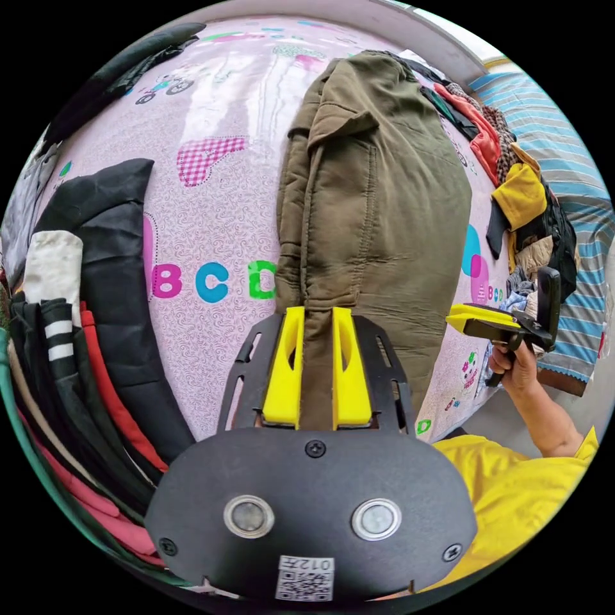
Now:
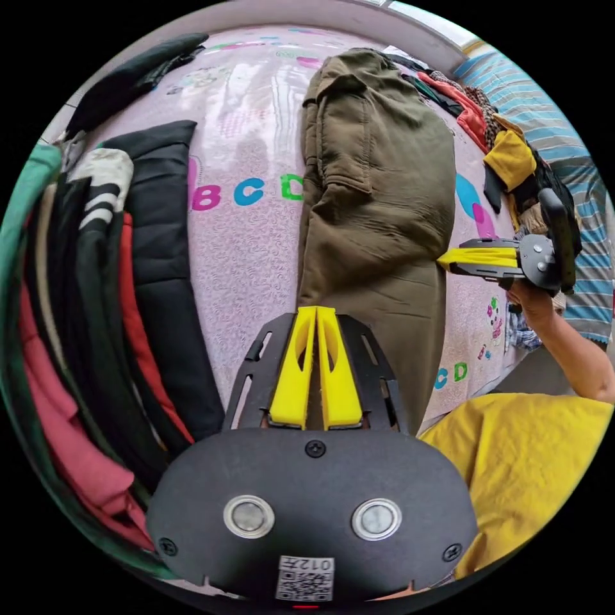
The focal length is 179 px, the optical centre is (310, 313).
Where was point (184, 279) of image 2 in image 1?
[158, 381]
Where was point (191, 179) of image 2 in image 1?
[147, 253]
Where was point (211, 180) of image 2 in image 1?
[169, 257]
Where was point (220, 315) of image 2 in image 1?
[197, 406]
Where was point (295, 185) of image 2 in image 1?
[266, 277]
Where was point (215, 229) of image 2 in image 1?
[180, 323]
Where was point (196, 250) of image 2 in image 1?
[165, 345]
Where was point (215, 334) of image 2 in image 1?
[195, 418]
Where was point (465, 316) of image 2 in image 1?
[437, 381]
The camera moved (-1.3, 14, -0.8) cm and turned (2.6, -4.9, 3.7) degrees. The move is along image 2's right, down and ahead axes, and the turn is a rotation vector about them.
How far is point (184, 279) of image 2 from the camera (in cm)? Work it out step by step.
Same point in image 1: (158, 381)
Lens distortion: too large to triangulate
Estimated depth ≈ 18.0 cm
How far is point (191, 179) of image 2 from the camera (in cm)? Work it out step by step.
Same point in image 1: (147, 253)
Lens distortion: too large to triangulate
Estimated depth ≈ 18.0 cm
